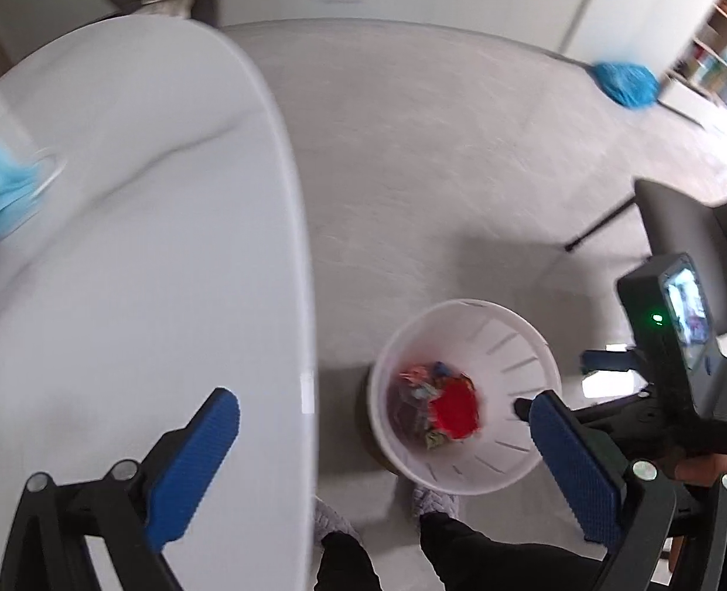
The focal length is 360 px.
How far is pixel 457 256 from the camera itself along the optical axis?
3.488 feet

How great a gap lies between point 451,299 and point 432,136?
0.635 metres

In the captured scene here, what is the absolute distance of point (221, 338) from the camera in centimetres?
20.9

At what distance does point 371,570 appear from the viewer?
1.767ft

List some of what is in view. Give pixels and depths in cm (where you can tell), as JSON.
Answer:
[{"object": "blue bag", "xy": [625, 84], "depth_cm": 137.5}, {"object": "blue face mask", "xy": [1, 192]}, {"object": "white table", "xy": [127, 327], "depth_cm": 20.8}, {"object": "white slotted trash bin", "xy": [508, 462], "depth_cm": 42.1}]

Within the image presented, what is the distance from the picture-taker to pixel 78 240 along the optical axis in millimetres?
229

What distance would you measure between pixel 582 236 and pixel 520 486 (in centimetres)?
79.5

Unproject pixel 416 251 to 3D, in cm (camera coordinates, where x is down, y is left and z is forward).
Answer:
(-13.1, -15.6, 106.3)

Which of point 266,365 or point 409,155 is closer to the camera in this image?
point 266,365

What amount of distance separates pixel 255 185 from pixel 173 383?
0.484 ft

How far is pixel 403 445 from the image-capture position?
57.8 cm

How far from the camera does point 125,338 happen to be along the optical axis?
0.205m

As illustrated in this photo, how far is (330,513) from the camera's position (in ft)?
2.543

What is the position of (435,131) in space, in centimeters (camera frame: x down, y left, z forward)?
(-61.7, -26.4, 123.7)

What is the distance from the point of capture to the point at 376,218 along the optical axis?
3.595 feet

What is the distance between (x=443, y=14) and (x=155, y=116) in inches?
71.07

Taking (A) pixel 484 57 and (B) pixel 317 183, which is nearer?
(B) pixel 317 183

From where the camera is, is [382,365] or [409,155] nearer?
[382,365]
